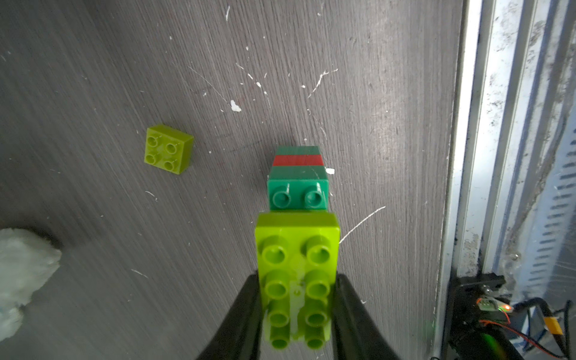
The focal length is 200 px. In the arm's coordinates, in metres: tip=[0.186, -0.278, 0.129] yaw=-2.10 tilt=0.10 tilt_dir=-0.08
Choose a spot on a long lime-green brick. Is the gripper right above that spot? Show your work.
Long lime-green brick: at (298, 249)
Spot straight below the gripper: (293, 287)
Offset right in the image ~ 0.003 m
Offset up in the image ~ 0.029 m
Image right, in the arm's axes = (cos(yaw), sin(yaw)) = (cos(-2.10), sin(-2.10)) = (-0.505, -0.863)
Image up, in the arm's axes = (-sin(yaw), cos(yaw)) = (0.863, -0.505)
Move = offset right * image right + offset up * image up = 0.003 * (-0.505, -0.863) + 0.029 * (0.863, -0.505) = (0.024, -0.017) m
Goal = tip + move = (0.186, -0.278) + (0.024, -0.017) = (0.210, -0.295) m
Length of the move = sqrt(0.024**2 + (-0.017)**2) = 0.029 m
Lined up (within 0.02 m)? 0.029 >= 0.02, so no
